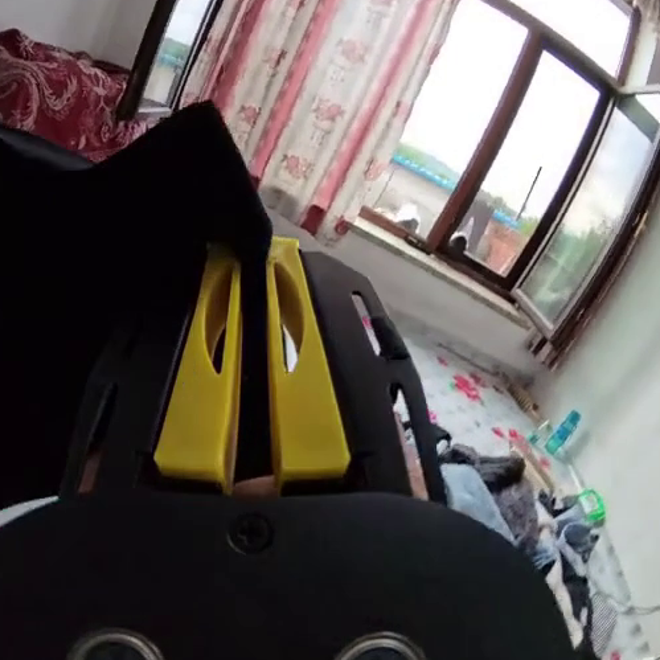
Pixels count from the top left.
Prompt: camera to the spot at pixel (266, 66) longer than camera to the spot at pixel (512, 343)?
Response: nope

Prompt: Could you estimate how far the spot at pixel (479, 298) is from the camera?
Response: ~2.49 meters

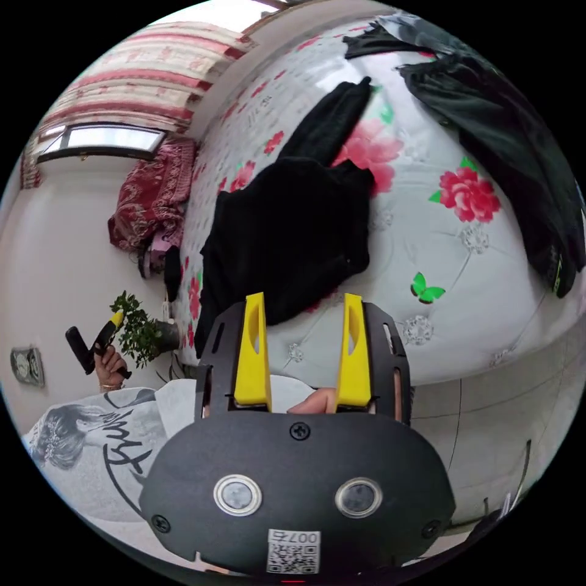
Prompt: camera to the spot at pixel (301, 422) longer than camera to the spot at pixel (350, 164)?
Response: nope

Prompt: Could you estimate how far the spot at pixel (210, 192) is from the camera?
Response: ~0.75 meters

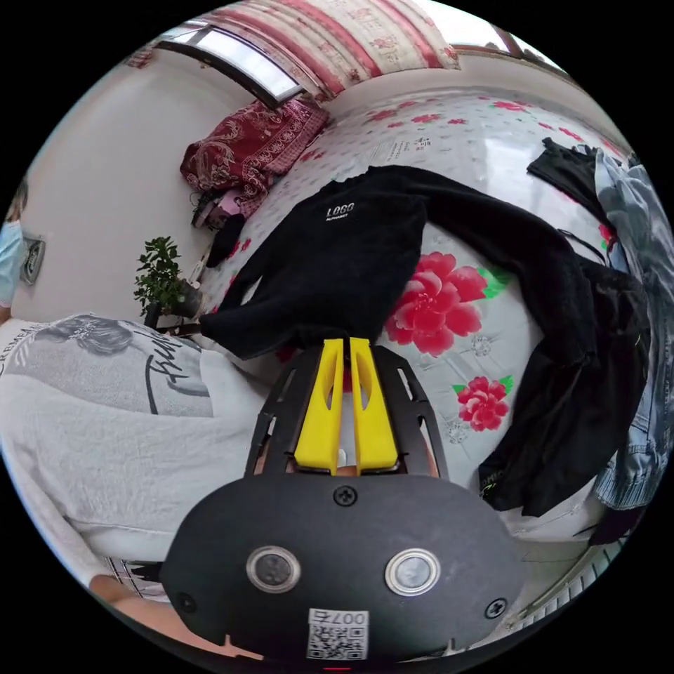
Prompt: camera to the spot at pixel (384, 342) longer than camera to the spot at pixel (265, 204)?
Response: nope

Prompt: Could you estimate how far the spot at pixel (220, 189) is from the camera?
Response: ~0.99 meters

